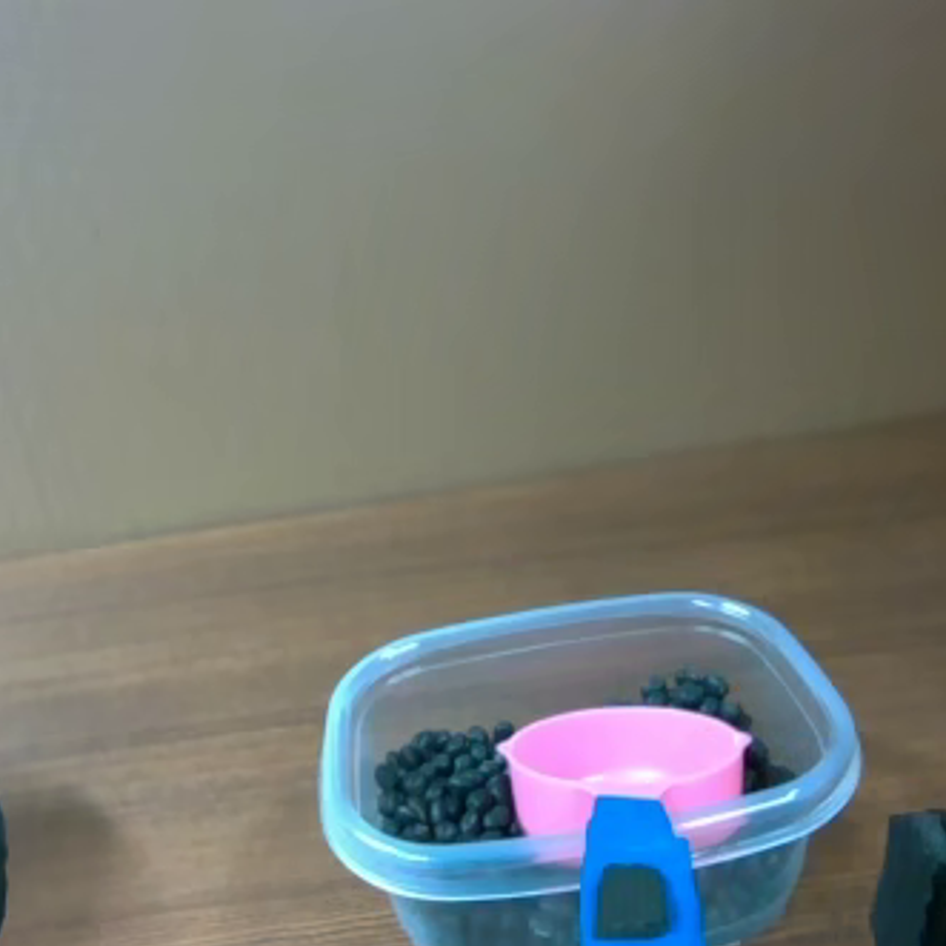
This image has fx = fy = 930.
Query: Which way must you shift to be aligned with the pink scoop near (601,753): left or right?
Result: right
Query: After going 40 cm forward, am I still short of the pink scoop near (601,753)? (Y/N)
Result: N
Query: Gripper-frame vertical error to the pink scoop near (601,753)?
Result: down: 13.4 cm
